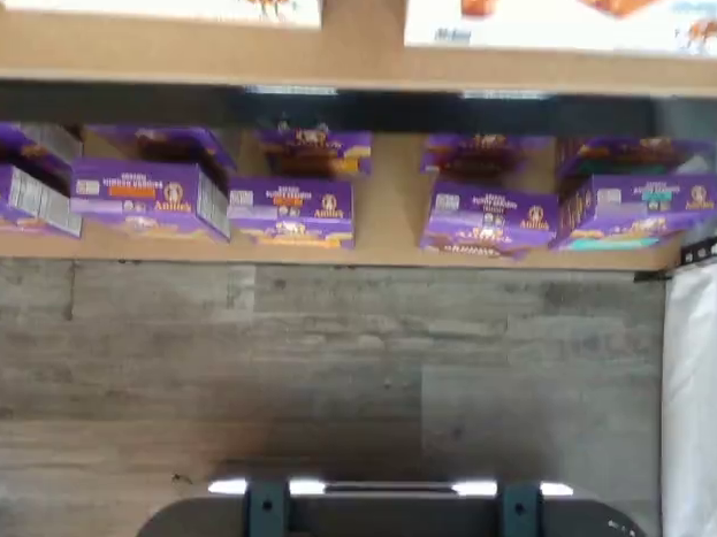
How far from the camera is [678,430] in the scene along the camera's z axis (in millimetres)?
957

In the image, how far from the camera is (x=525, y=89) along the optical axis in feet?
1.008

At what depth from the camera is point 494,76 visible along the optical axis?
30.5cm

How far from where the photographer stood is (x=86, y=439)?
0.989 metres

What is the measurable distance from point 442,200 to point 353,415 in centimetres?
38.4

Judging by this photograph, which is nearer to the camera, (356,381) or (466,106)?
(466,106)

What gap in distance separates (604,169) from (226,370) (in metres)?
0.586

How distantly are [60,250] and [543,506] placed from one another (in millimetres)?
711

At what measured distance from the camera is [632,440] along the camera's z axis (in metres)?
0.980

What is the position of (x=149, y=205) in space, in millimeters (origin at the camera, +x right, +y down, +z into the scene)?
(-227, -68, 758)

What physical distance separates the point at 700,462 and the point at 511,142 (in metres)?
0.517

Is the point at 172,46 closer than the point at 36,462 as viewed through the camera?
Yes

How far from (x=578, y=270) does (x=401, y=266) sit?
10.11 inches

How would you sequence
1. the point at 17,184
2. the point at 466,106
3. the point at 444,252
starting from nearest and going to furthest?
the point at 466,106
the point at 17,184
the point at 444,252

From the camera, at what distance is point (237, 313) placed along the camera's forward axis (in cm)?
100.9

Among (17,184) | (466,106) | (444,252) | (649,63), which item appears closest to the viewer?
(649,63)

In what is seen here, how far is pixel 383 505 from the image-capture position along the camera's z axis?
0.659 meters

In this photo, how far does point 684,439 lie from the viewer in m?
0.950

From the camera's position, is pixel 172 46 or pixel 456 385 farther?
pixel 456 385

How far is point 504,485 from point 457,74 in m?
0.454

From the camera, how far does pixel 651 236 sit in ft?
2.821

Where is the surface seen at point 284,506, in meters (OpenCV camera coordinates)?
(-0.068, 0.220, 0.639)

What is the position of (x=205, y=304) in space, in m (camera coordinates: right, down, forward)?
(-0.223, 0.052, 1.011)
